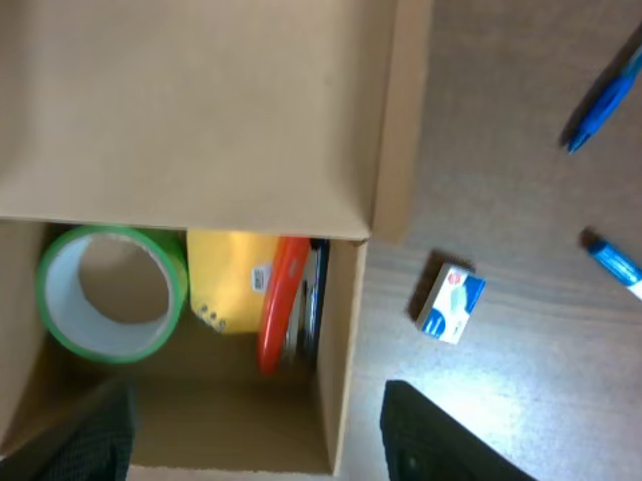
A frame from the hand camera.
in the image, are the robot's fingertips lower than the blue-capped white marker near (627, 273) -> yes
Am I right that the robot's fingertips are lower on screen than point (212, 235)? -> yes
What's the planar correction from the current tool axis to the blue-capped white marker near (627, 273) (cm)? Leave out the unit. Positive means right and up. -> [26.2, -7.8]
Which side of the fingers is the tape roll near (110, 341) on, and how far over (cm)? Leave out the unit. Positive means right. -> -9.9
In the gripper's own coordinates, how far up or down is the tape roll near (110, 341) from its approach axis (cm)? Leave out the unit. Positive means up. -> -10.9
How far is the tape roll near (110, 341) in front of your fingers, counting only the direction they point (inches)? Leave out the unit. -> 6.3
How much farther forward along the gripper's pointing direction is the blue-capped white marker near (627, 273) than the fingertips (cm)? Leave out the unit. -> 19.9
